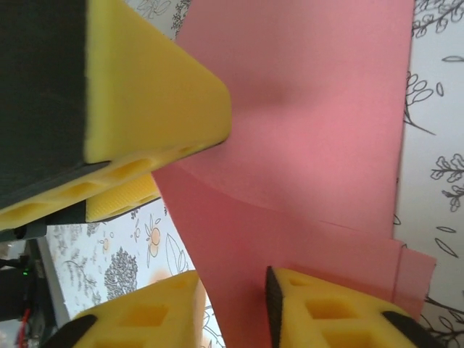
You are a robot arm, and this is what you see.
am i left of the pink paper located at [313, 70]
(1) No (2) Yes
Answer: 2
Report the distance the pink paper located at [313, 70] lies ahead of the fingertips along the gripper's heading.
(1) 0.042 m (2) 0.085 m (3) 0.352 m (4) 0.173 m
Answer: 1
